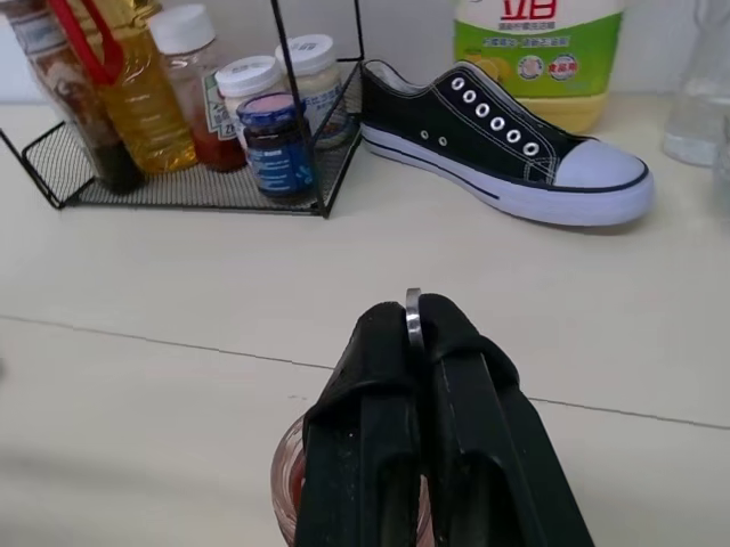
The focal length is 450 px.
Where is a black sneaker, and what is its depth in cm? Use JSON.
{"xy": [457, 128], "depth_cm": 37.0}
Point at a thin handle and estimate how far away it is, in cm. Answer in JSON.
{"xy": [105, 73], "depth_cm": 39.9}
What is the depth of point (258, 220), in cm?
40.4
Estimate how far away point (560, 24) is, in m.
0.37
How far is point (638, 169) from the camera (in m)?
0.31
